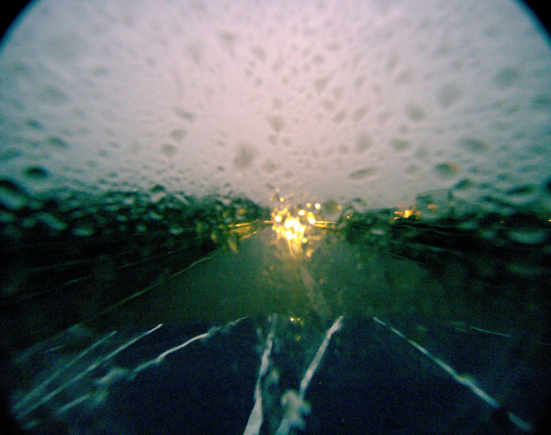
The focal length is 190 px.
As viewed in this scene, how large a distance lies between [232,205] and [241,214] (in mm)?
2927

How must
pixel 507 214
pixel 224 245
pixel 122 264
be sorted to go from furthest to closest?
pixel 507 214 > pixel 224 245 > pixel 122 264

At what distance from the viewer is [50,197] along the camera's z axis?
62.8 metres

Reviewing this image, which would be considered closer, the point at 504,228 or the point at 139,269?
the point at 139,269

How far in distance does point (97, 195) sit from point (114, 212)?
324 inches

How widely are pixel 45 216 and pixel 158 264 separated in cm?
8527

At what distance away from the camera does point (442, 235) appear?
6.63 meters

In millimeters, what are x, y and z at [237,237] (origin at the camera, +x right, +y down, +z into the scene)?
(-3689, 1666, 18041)

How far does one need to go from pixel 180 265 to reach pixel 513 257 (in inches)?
370

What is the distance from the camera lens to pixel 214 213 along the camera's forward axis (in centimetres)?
2450

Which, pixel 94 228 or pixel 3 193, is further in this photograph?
pixel 94 228

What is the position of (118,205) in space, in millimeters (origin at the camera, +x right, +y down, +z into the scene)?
(-64020, -5721, 78492)

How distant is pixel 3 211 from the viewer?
5567 centimetres

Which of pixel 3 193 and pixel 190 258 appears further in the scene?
pixel 3 193

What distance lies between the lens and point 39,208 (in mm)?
66908

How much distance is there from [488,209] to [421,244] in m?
18.8

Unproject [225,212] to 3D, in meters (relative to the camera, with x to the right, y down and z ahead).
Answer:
(-6.56, -0.89, 24.74)

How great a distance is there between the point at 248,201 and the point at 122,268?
37116 mm

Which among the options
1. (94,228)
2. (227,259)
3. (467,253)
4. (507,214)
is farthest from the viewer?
(94,228)

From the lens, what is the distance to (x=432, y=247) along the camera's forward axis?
6.85 metres

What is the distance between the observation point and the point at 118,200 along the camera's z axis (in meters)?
76.2

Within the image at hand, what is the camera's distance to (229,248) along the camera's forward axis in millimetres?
11401

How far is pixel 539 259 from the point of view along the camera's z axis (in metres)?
4.05
